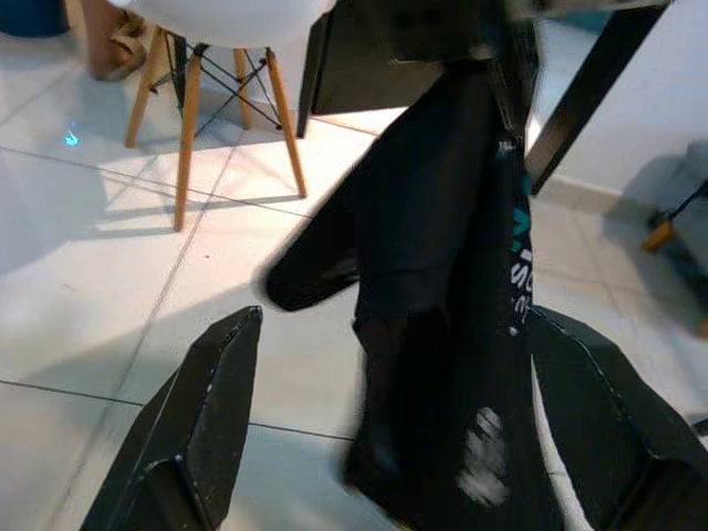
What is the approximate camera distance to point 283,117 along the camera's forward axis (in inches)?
39.50

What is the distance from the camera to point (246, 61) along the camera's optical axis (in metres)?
1.164

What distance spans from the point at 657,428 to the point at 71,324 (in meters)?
0.940

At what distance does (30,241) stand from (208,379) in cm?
102.9

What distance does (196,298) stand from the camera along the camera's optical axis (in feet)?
2.927

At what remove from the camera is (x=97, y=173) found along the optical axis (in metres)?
1.042

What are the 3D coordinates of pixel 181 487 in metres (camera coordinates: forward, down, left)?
(0.068, 0.035, 0.027)

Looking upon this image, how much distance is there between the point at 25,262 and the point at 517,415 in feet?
3.251

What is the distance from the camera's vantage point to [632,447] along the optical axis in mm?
70

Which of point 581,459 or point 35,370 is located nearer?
point 581,459

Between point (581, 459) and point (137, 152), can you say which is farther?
point (137, 152)

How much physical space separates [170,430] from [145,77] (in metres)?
1.127

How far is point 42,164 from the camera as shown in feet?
3.348

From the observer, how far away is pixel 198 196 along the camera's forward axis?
41.83 inches

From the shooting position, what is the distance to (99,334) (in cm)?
81.0

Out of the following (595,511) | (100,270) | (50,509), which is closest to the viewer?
(595,511)

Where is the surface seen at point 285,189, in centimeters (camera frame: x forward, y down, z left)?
(115.1, -17.8, 17.9)

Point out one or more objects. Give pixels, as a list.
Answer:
- cloth (443, 276)
